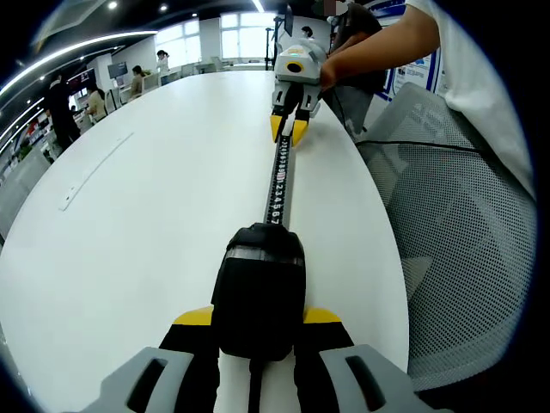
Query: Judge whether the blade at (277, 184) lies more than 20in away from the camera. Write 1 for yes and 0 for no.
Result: 0
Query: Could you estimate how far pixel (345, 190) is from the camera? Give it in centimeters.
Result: 23.5cm.
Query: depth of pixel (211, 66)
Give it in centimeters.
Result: 274.3cm.
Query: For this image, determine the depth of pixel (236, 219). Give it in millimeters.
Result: 202mm.
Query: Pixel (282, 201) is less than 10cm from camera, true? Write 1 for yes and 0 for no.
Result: 0
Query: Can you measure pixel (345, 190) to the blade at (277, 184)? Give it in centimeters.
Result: 9.5cm.
